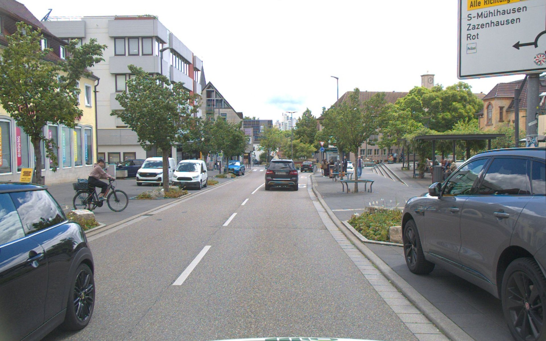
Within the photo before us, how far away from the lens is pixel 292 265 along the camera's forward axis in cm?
722

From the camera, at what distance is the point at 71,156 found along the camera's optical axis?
3221 cm

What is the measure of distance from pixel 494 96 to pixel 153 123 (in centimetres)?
5980

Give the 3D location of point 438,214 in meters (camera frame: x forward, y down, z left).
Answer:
(5.66, 0.55, -1.98)

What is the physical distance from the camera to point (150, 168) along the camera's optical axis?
30.3 m

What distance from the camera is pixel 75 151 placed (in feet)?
107

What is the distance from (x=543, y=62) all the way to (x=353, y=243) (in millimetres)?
4598

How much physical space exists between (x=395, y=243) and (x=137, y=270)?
15.6ft

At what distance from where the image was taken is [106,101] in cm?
4853

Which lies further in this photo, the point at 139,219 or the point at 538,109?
the point at 538,109

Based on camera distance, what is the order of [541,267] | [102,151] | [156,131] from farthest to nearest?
[102,151]
[156,131]
[541,267]

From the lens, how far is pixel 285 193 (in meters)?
23.7

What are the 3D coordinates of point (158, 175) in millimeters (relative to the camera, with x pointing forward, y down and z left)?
(29498, 488, 7627)

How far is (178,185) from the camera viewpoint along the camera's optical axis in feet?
73.8

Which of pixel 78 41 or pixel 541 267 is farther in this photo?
pixel 78 41

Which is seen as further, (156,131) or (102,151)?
(102,151)

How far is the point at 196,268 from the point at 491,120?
2757 inches

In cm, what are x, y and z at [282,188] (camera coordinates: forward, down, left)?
(2781, 120, -30)

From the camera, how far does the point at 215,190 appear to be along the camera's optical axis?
26.5 meters

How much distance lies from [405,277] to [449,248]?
117 cm

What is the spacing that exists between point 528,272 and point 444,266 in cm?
220

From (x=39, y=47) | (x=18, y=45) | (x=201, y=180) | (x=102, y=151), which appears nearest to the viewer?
(x=18, y=45)

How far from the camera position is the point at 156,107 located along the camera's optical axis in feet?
67.8
